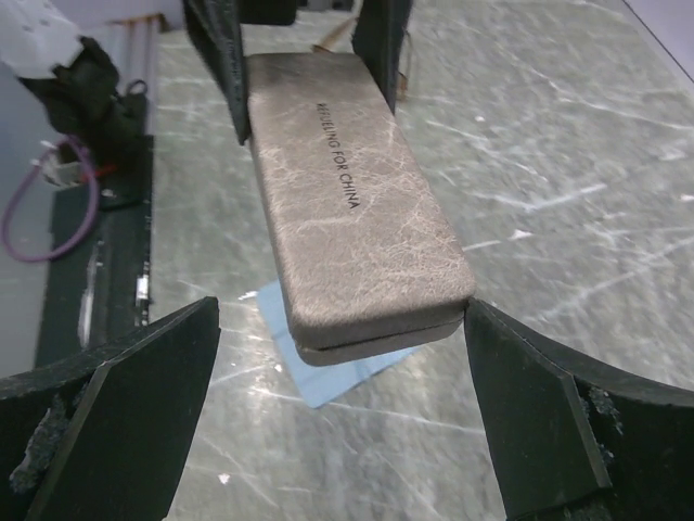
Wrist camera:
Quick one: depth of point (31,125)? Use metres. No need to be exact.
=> about 0.61 metres
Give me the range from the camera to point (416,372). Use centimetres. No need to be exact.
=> about 41 centimetres
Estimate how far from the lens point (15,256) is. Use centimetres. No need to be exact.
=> about 50 centimetres
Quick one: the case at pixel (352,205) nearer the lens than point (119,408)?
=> no
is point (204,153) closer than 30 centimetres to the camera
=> no
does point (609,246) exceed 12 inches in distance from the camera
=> yes
